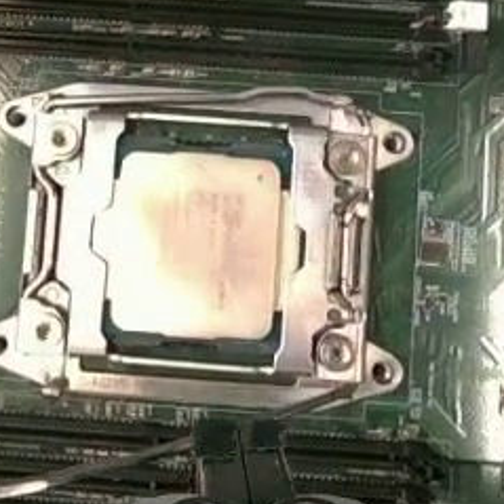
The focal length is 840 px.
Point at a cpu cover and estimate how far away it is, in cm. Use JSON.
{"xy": [344, 233], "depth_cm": 20.0}
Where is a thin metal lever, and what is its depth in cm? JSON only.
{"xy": [87, 469], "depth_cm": 19.9}
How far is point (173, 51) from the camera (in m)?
0.21
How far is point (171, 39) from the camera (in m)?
0.21
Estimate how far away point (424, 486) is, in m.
0.19
